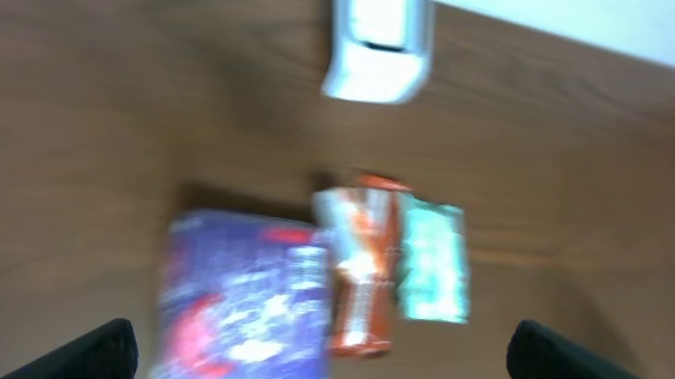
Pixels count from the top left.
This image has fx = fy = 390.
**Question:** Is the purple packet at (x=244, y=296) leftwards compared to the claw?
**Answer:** yes

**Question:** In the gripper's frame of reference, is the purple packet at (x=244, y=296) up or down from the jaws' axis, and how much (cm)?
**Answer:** down by 11 centimeters

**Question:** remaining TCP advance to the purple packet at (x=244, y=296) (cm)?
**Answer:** around 15 centimeters

